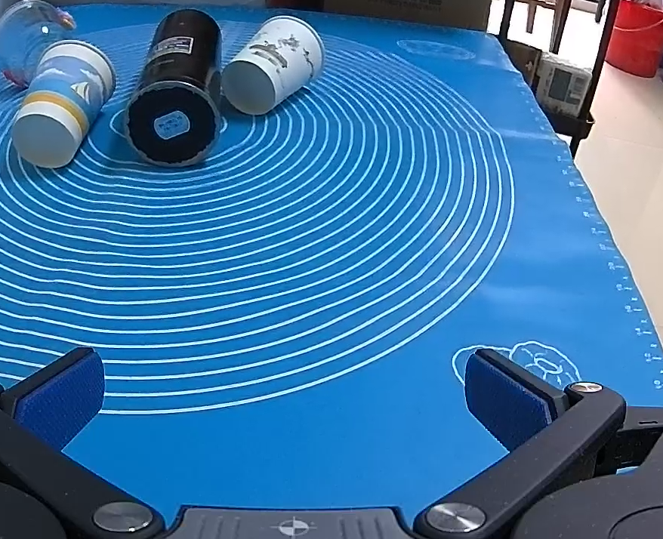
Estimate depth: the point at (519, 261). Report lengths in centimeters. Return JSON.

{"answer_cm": 34.0}

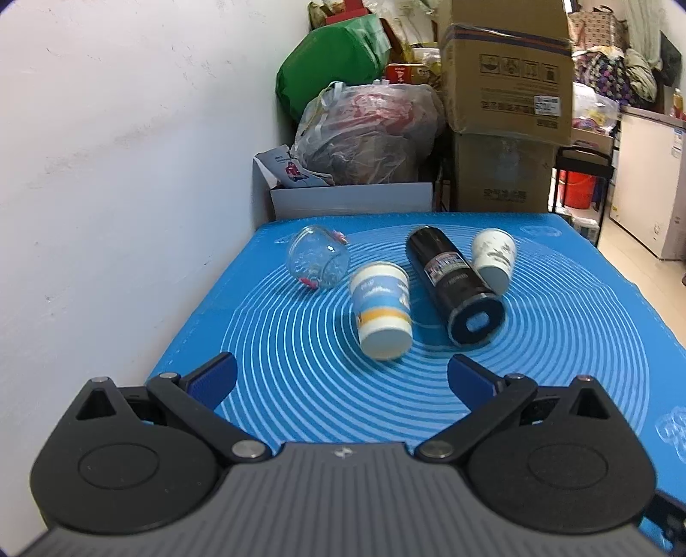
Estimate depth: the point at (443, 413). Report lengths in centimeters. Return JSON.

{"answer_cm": 25.3}

